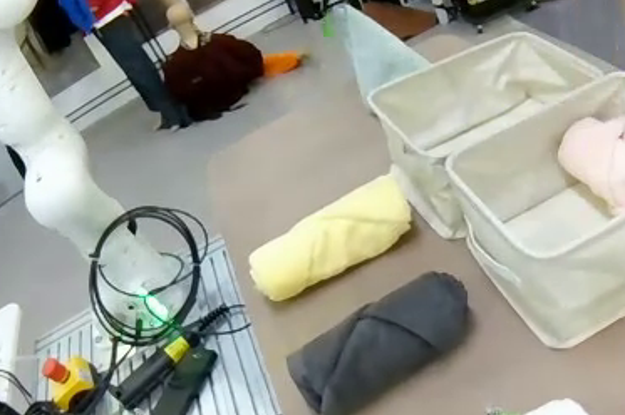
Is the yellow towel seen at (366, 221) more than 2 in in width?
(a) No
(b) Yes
b
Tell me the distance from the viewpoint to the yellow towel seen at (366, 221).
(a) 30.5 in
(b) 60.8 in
a
